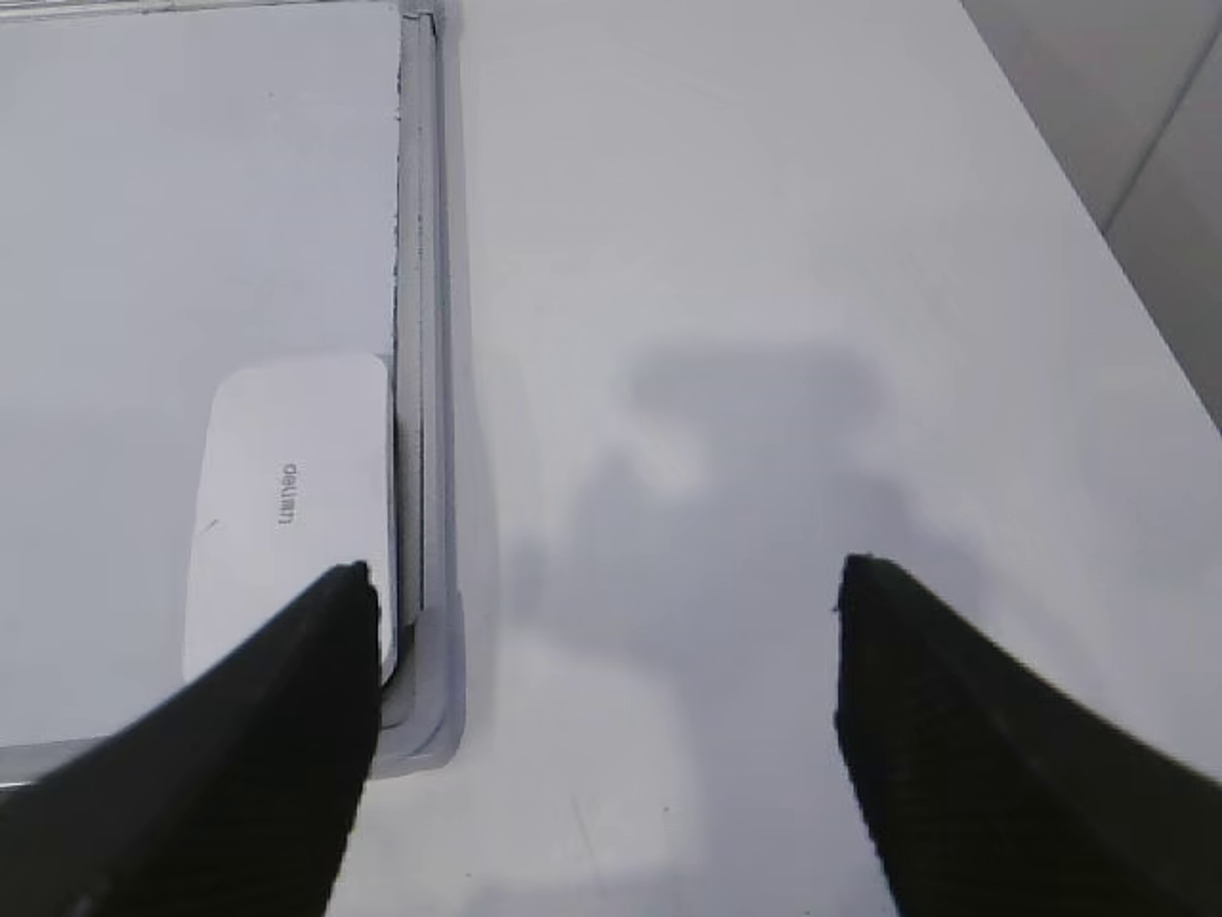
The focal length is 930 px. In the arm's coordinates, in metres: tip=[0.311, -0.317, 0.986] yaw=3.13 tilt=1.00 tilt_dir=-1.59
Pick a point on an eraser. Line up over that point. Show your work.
Eraser: at (289, 507)
Spot straight below the gripper: (582, 859)
Offset right in the image ≈ -0.096 m
Offset up in the image ≈ 0.100 m
Image right, in the arm's axes = (cos(yaw), sin(yaw)) = (cos(3.13), sin(3.13)) = (-1.000, 0.012)
Image up, in the arm's axes = (-sin(yaw), cos(yaw)) = (-0.012, -1.000)
Move = offset right × image right + offset up × image up = -0.096 × (-1.000, 0.012) + 0.100 × (-0.012, -1.000) = (0.095, -0.101) m
Goal = tip + move = (0.311, -0.317) + (0.095, -0.101) = (0.406, -0.418) m
Length of the move = √(0.095² + (-0.101)²) = 0.139 m
Lined up to begin with (within 0.02 m)? 0.139 ≥ 0.02, so no
